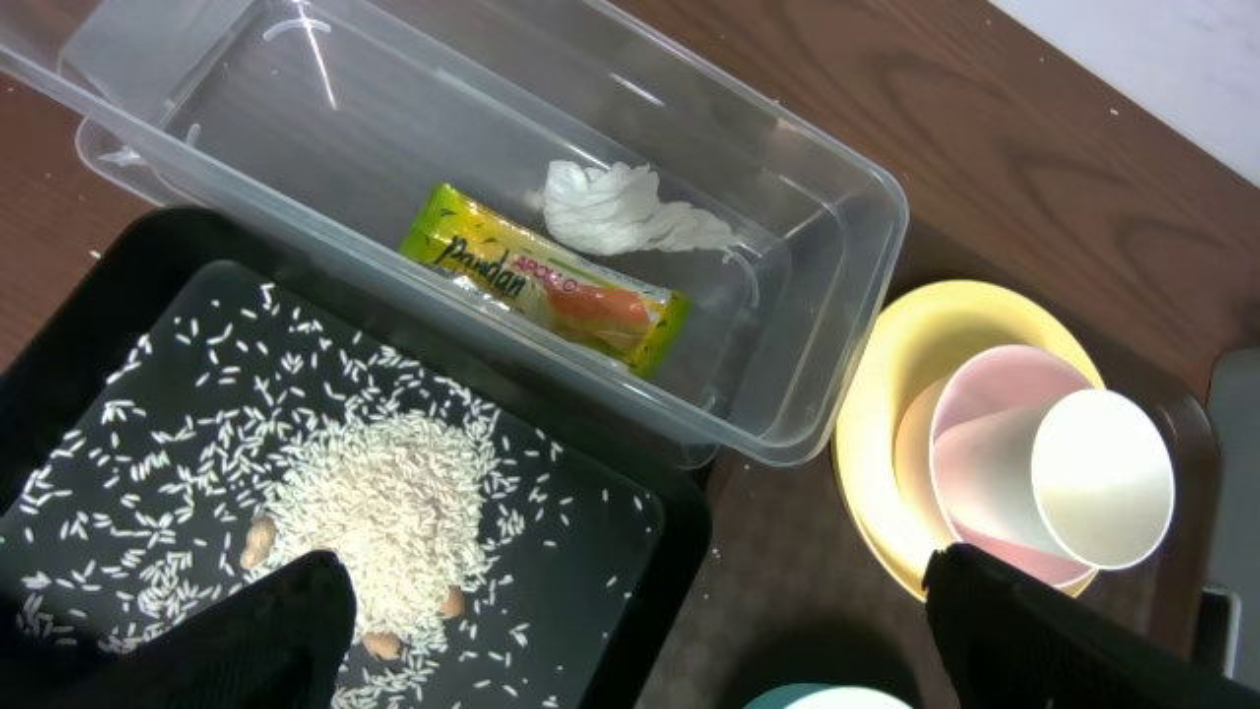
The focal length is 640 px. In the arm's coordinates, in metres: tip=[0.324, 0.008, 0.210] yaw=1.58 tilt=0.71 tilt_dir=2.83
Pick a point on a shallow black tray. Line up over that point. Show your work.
Shallow black tray: at (119, 316)
Where the gripper would land: (512, 520)
Error right in the image: about -0.169 m
Error up in the image: about 0.084 m
Image right, in the arm's axes = (cos(yaw), sin(yaw)) = (cos(1.58), sin(1.58)) = (-0.009, 1.000)
Image up, in the arm's axes = (-sin(yaw), cos(yaw)) = (-1.000, -0.009)
Move = error right * image right + error up * image up = -0.169 * (-0.009, 1.000) + 0.084 * (-1.000, -0.009) = (-0.082, -0.170) m
Goal = tip + move = (0.324, 0.008) + (-0.082, -0.170) = (0.242, -0.162) m
Distance to move = sqrt((-0.082)^2 + (-0.170)^2) = 0.189 m
Already lined up (within 0.02 m)? 0.189 >= 0.02, so no
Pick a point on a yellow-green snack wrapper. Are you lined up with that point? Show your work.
Yellow-green snack wrapper: at (548, 300)
Where the gripper would land: (512, 520)
Error right in the image: about 0.011 m
Error up in the image: about 0.104 m
Image right, in the arm's axes = (cos(yaw), sin(yaw)) = (cos(1.58), sin(1.58)) = (-0.009, 1.000)
Image up, in the arm's axes = (-sin(yaw), cos(yaw)) = (-1.000, -0.009)
Move = error right * image right + error up * image up = 0.011 * (-0.009, 1.000) + 0.104 * (-1.000, -0.009) = (-0.104, 0.010) m
Goal = tip + move = (0.324, 0.008) + (-0.104, 0.010) = (0.220, 0.018) m
Distance to move = sqrt((-0.104)^2 + 0.010^2) = 0.104 m
Lined up (within 0.02 m)? 0.104 >= 0.02, so no
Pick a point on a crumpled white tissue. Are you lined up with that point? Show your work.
Crumpled white tissue: at (627, 207)
Where the gripper would land: (512, 520)
Error right in the image: about 0.043 m
Error up in the image: about 0.147 m
Image right, in the arm's axes = (cos(yaw), sin(yaw)) = (cos(1.58), sin(1.58)) = (-0.009, 1.000)
Image up, in the arm's axes = (-sin(yaw), cos(yaw)) = (-1.000, -0.009)
Move = error right * image right + error up * image up = 0.043 * (-0.009, 1.000) + 0.147 * (-1.000, -0.009) = (-0.147, 0.042) m
Goal = tip + move = (0.324, 0.008) + (-0.147, 0.042) = (0.177, 0.050) m
Distance to move = sqrt((-0.147)^2 + 0.042^2) = 0.153 m
Lined up (within 0.02 m)? 0.153 >= 0.02, so no
